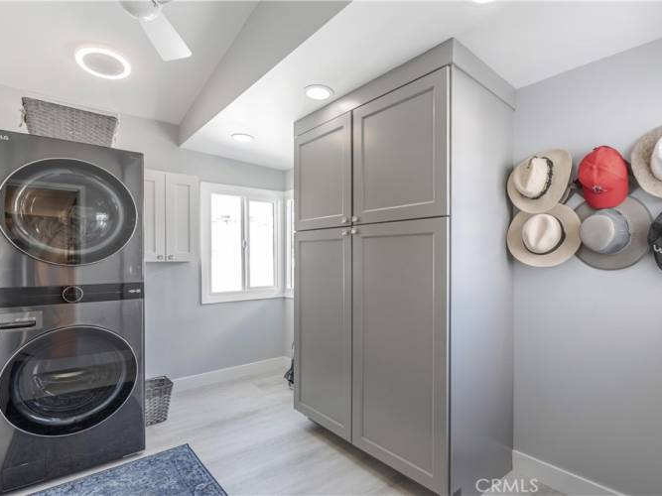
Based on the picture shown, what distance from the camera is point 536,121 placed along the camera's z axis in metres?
1.95

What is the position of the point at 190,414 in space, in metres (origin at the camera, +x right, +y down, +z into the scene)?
(-1.07, 1.26, 2.66)

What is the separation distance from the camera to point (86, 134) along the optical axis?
202 centimetres

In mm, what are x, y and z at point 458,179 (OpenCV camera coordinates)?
(588, -320, 1626)

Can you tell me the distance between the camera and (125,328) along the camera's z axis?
2.00 metres

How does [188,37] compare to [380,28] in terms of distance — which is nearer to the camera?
[380,28]

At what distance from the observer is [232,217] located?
3548mm

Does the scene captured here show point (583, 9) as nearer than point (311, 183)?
Yes

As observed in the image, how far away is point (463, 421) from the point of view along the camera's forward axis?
5.37 feet

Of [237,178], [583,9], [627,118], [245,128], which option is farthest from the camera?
[237,178]

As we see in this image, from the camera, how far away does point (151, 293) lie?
9.82 feet

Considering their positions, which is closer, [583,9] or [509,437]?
[583,9]

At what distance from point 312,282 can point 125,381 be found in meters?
1.23

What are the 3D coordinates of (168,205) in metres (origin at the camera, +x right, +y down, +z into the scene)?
(-1.37, -0.36, 2.94)

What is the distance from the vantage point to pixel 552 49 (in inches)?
64.7

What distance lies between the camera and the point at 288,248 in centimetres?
383

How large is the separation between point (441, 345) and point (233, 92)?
191 cm

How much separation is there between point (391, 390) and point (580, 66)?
1.92m

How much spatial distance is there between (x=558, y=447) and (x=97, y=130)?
3130mm

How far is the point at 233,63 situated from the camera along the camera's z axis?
2222 mm

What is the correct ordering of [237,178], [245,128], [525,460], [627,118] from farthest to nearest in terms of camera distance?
[237,178], [245,128], [525,460], [627,118]

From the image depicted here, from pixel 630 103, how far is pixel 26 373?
322cm

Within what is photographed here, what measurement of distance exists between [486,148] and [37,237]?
2352mm
